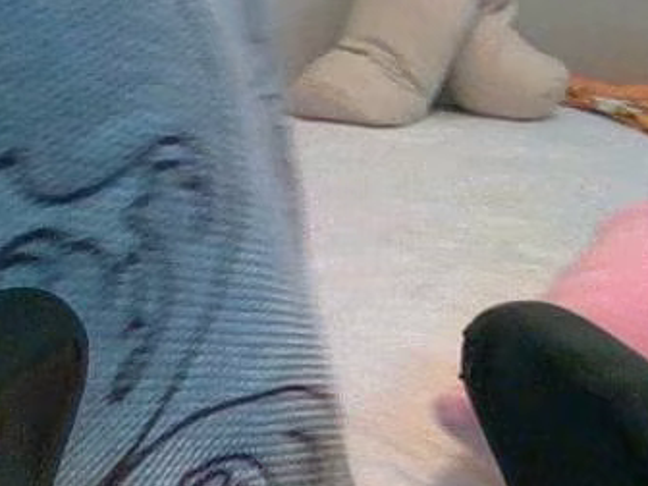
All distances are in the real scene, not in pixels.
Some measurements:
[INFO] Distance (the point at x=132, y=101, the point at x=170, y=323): 3.6 cm
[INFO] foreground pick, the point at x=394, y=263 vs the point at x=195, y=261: the point at x=195, y=261
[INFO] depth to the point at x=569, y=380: 8.6 cm
